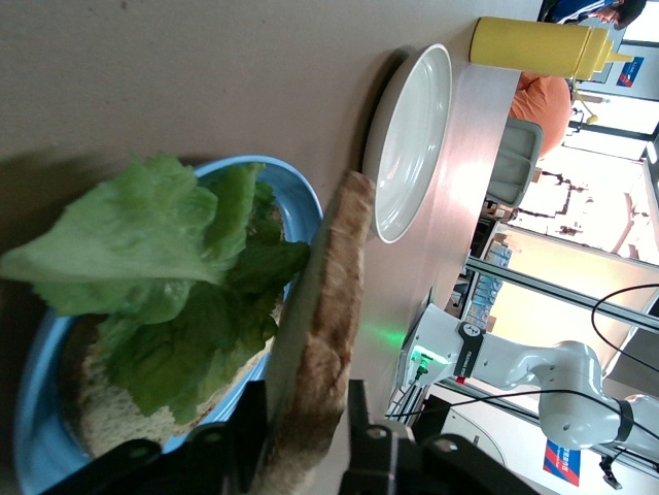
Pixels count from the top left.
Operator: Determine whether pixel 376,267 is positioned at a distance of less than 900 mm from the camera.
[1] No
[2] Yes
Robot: [2]
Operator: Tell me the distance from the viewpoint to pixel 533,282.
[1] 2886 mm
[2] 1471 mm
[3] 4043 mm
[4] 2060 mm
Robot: [2]
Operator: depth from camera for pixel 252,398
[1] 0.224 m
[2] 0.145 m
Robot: [2]
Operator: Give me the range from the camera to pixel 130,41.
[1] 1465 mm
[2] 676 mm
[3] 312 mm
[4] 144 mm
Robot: [4]
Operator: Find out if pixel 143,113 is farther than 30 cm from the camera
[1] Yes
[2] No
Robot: [2]
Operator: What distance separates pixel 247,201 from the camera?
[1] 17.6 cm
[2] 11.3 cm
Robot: [1]
